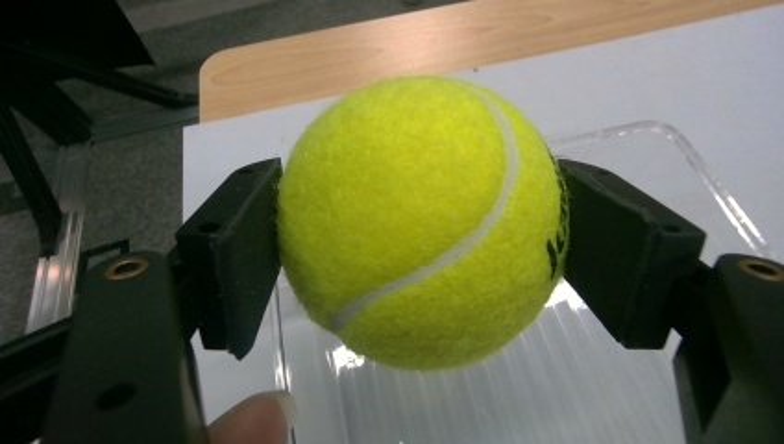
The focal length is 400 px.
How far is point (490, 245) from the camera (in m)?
0.079
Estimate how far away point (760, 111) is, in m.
0.248
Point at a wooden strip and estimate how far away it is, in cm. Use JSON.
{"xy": [300, 69], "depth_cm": 32.5}
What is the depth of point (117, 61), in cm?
108.1
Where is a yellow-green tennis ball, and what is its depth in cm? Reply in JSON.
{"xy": [422, 224], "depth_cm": 7.8}
